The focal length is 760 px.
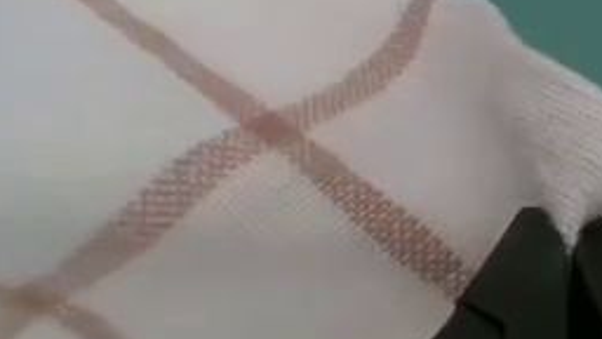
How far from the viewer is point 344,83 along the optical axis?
169 mm

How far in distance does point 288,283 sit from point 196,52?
5.4 centimetres

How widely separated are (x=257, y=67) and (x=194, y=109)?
1.6 cm

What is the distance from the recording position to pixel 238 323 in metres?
0.17

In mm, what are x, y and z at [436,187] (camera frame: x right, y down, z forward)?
(28, 4, 157)

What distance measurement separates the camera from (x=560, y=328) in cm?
7.0

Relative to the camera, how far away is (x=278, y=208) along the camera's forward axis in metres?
0.17

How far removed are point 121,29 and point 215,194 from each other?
1.65 inches

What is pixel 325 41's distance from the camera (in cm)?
17.2

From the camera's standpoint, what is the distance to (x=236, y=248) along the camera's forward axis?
0.17 metres

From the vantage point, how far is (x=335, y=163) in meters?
0.17

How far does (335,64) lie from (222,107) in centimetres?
2.6

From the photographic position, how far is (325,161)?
0.542ft

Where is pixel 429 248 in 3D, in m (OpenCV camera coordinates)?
(0.027, 0.016, 0.157)

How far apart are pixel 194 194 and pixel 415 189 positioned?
4.6 cm

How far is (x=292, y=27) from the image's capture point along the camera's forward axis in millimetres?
174

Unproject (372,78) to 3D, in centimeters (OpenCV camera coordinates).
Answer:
(1.6, -2.0, 16.7)

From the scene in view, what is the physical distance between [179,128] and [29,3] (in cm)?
4.2
